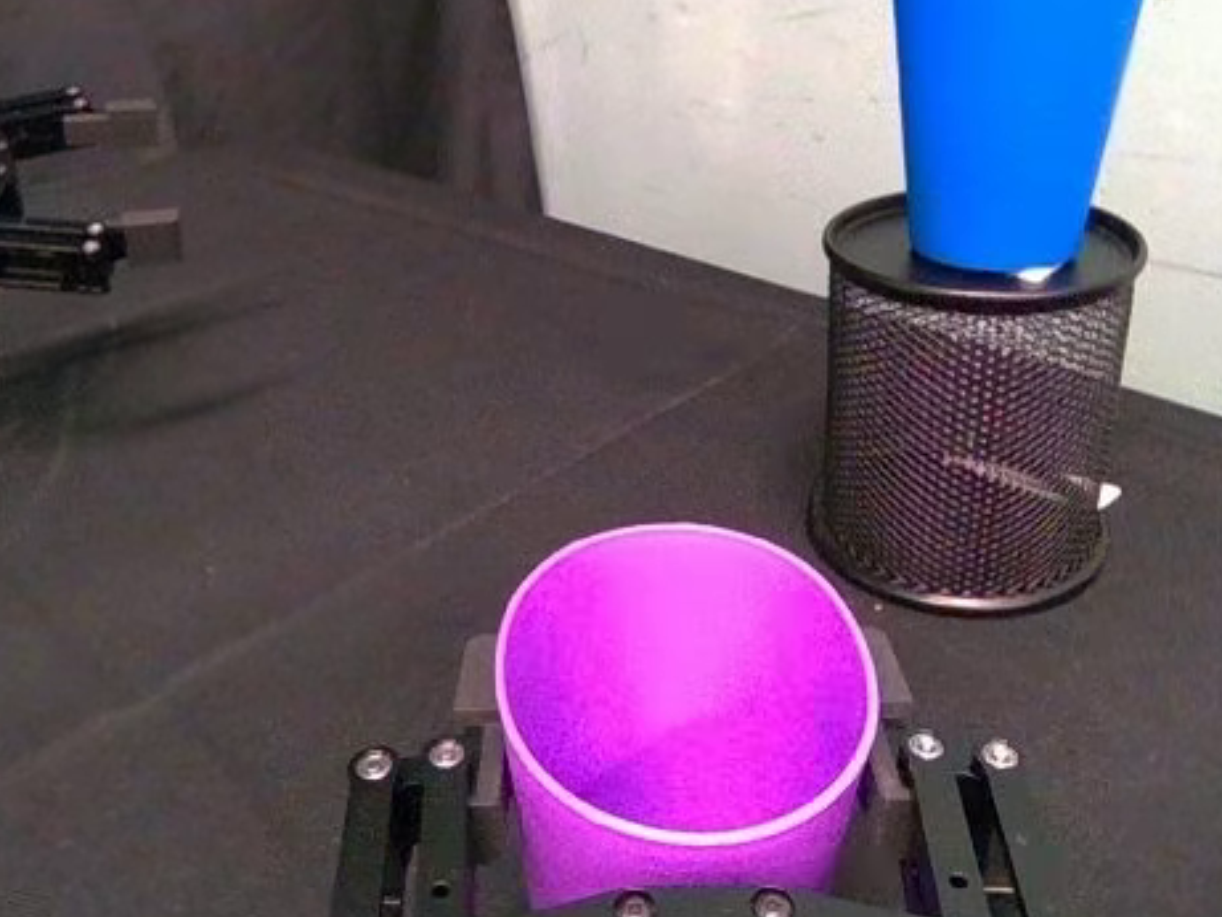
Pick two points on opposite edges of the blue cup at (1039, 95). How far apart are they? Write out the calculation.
True size ≈ 5.0 cm
Edges: (902, 103), (1116, 92)
Apparent size = √((1116 - 902)² + (103 - 92)²) = 214 px
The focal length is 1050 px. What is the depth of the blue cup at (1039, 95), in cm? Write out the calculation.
Distance = focal length × true size / apparent size = 1050 × 5.0 / 214 = 24.5 cm
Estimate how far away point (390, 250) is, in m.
0.605
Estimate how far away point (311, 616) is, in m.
0.308
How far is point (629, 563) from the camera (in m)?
0.163
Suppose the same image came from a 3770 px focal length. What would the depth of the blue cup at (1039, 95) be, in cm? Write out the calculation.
Distance = focal length × true size / apparent size = 3770 × 5.0 / 214 = 88.1 cm
